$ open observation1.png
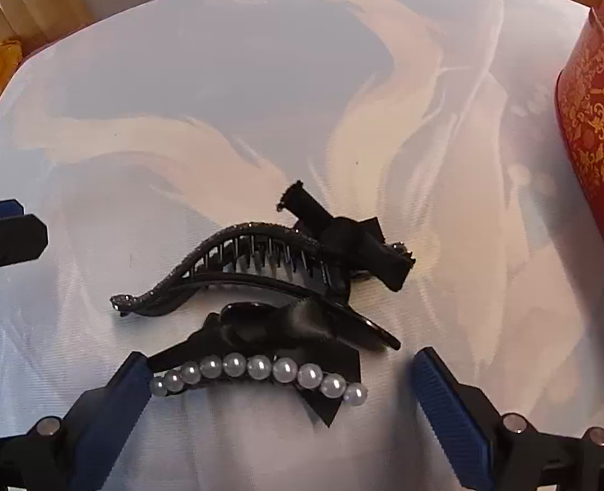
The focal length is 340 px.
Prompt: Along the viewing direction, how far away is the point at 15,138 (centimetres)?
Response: 21.9 cm

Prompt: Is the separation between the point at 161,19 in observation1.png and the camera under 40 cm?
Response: Yes

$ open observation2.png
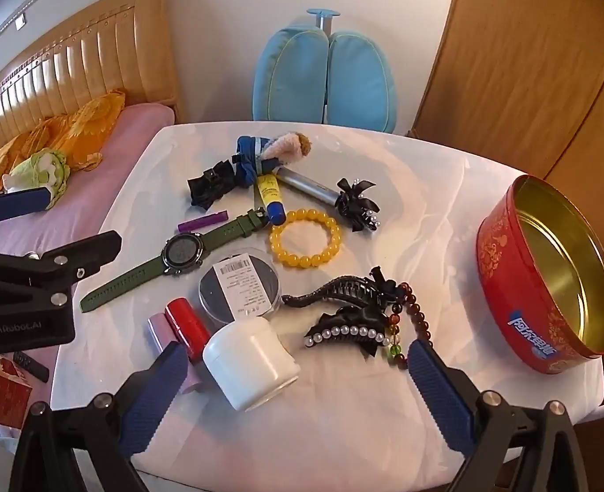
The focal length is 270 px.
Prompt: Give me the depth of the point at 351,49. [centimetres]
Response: 60.0 cm

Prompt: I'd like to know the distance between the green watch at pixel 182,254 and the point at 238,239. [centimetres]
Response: 6.3 cm

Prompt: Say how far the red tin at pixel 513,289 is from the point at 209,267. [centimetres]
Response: 32.2 cm

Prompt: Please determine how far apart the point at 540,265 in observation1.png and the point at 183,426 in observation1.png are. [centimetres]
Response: 16.8 cm

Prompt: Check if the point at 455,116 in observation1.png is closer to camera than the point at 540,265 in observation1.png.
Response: No

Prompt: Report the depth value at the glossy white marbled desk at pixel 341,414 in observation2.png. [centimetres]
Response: 20.3 cm

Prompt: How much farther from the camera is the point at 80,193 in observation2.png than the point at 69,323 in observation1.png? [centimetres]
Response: 46.7 cm

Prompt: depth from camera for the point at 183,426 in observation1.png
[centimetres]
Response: 11.8 cm

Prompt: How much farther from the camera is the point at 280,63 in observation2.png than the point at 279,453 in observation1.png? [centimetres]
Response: 50.2 cm

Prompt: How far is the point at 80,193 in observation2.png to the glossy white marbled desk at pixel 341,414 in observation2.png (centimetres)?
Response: 86.8 cm

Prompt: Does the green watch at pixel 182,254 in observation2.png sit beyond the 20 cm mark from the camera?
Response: Yes

